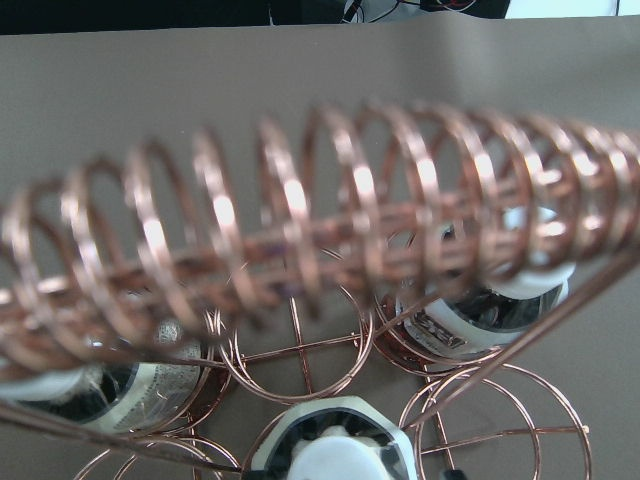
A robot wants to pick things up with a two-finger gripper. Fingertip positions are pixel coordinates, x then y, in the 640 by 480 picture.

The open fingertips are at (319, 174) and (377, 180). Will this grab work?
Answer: No

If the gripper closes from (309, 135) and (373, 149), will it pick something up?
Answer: Yes

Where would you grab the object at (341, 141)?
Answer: [[315, 135], [370, 141]]

